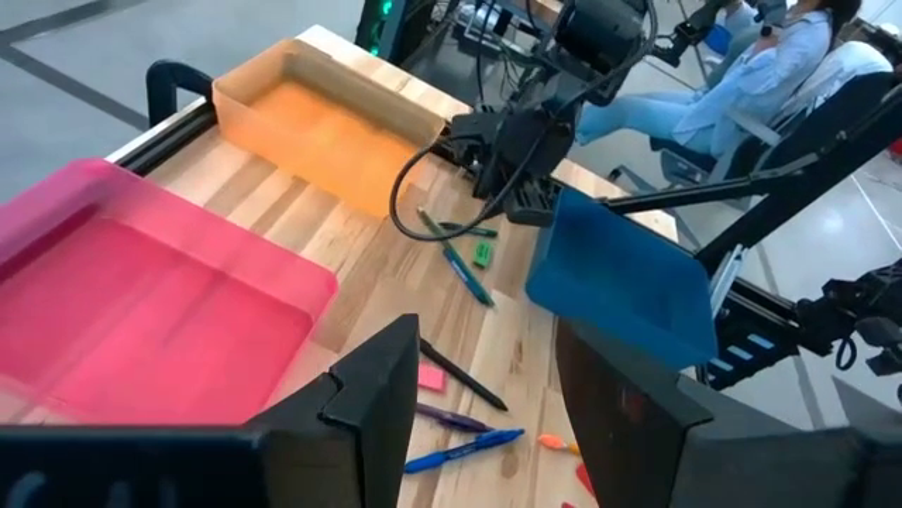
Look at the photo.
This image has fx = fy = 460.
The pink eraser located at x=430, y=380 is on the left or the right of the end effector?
left

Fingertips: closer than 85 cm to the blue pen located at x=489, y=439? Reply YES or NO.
YES

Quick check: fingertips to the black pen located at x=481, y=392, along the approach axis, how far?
310 mm

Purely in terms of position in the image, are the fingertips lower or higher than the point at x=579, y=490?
higher

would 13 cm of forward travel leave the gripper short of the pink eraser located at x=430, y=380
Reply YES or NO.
YES

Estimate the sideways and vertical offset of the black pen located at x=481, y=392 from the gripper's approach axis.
18 mm right / 244 mm down

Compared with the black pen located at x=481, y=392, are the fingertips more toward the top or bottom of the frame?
top

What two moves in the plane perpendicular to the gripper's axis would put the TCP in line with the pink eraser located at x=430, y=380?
35 mm left / 222 mm down

